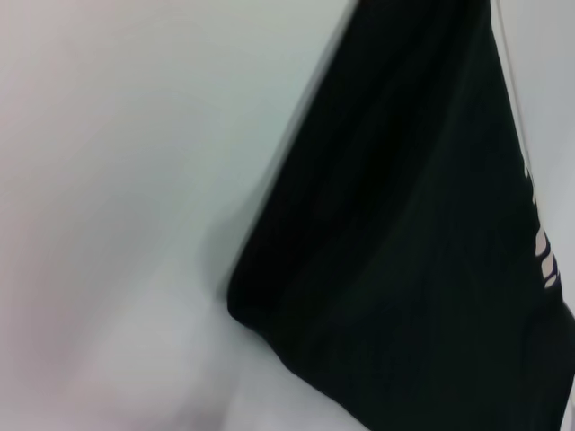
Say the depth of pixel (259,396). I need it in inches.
around 7.9 in

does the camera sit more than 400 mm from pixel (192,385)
no

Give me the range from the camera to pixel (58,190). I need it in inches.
around 5.1 in

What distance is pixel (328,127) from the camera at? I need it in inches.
around 8.4 in

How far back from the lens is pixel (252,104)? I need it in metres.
around 0.181 m

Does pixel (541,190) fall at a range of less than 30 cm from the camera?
no

